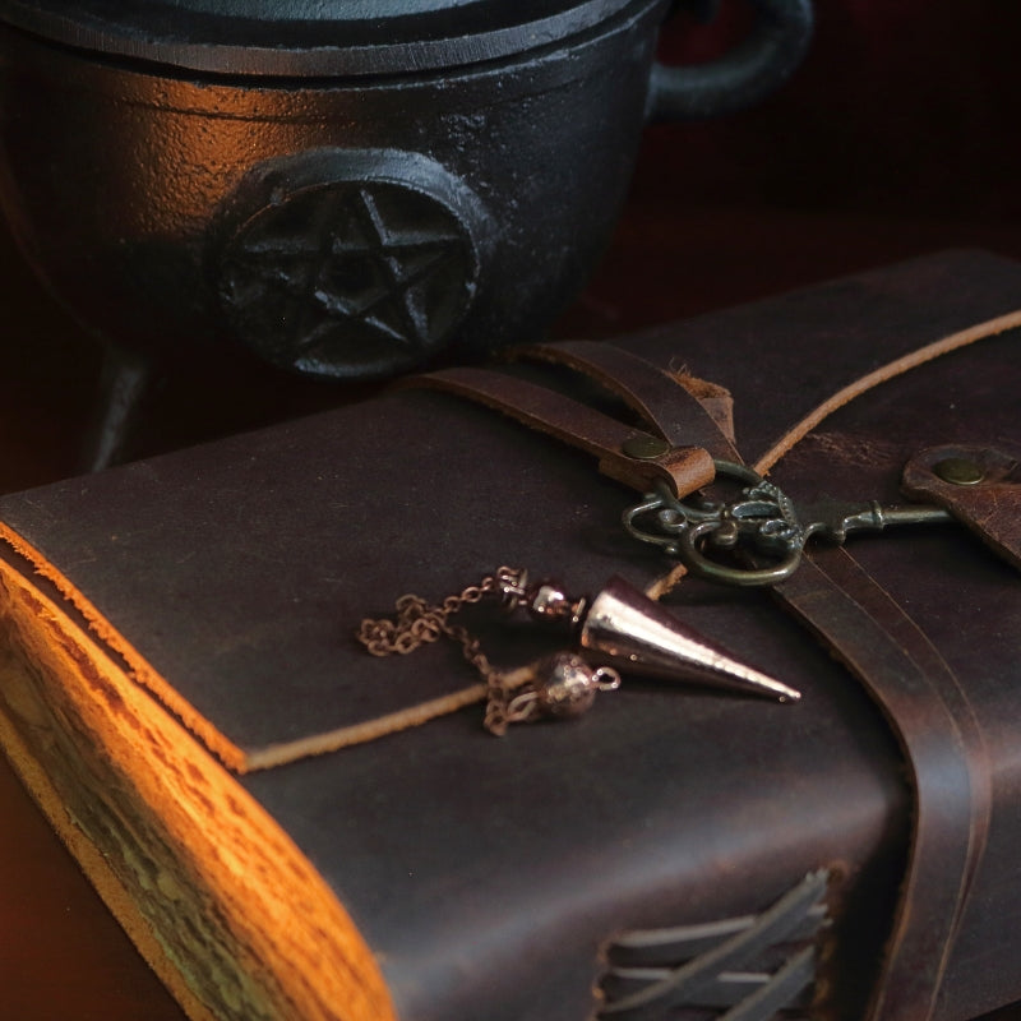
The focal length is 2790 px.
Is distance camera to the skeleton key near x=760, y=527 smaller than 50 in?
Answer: yes
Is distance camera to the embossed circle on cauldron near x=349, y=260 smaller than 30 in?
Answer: yes
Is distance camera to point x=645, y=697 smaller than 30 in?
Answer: yes
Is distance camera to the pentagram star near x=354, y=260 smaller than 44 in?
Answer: yes
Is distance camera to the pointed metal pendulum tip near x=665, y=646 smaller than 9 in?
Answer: no
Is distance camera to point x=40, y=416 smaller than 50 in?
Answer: yes
